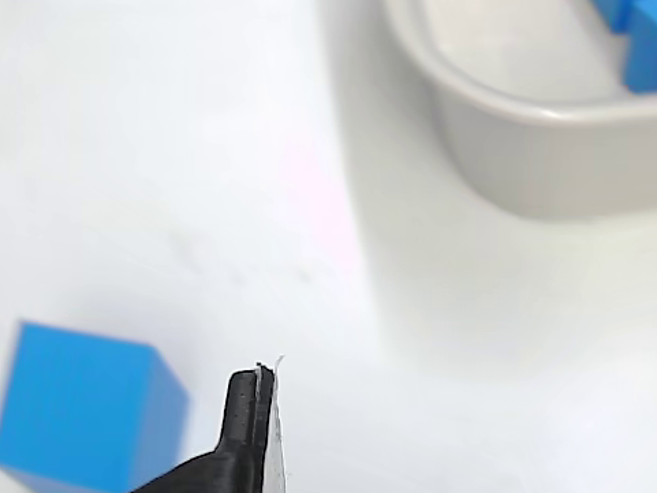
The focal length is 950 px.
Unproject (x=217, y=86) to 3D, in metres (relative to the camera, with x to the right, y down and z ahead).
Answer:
(-0.049, -0.070, 0.409)

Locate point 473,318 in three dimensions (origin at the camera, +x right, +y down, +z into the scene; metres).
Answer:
(0.053, 0.027, 0.342)

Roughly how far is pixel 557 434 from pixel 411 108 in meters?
0.151

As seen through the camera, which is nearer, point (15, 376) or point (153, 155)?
point (15, 376)

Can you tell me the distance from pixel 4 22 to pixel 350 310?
0.242m

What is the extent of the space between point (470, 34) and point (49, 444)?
0.248m

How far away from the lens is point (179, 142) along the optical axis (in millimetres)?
399

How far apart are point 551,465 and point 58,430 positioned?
166 mm

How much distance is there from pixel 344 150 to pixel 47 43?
0.164 meters

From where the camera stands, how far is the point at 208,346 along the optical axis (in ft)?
1.144

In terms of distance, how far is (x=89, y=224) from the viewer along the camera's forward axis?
388 millimetres

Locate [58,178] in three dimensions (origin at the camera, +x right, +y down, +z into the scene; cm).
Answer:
(-12.0, -3.0, 40.1)

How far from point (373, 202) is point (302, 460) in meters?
0.108

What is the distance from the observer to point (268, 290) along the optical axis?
358 millimetres

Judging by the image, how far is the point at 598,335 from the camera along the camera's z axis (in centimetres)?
33.3

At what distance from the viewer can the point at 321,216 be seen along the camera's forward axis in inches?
14.63

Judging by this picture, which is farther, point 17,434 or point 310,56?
point 310,56

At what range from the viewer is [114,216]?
38.8cm

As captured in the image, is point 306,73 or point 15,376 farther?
point 306,73

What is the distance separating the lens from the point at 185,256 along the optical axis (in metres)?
0.372

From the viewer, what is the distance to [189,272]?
36.8 cm
